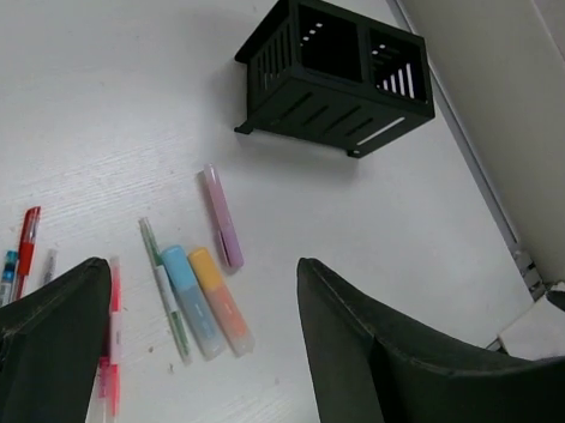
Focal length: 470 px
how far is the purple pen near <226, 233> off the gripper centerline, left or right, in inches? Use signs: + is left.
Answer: -0.5
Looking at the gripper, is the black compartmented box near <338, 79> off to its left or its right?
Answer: right
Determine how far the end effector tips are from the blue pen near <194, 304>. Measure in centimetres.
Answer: 33.1
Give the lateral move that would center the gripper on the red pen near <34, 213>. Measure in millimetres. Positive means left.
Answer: +168
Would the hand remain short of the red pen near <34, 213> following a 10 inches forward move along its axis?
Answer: No
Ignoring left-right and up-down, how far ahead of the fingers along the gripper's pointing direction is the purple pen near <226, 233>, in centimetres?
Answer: 22.2
